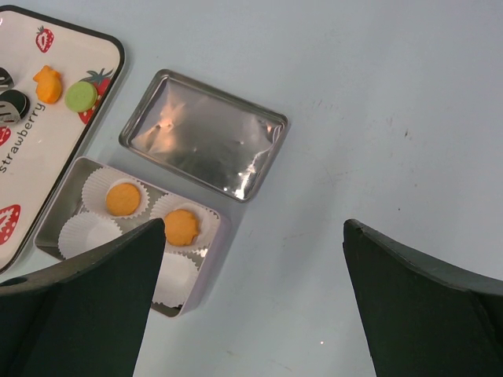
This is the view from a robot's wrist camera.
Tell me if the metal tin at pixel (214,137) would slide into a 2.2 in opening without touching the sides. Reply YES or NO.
NO.
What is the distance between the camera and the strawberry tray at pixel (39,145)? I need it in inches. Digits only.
16.3
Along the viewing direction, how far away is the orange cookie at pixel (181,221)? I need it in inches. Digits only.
13.5
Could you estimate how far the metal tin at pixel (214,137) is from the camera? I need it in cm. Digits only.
38.2
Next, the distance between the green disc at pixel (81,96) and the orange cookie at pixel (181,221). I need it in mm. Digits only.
235
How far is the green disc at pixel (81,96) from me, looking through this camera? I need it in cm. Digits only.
41.4
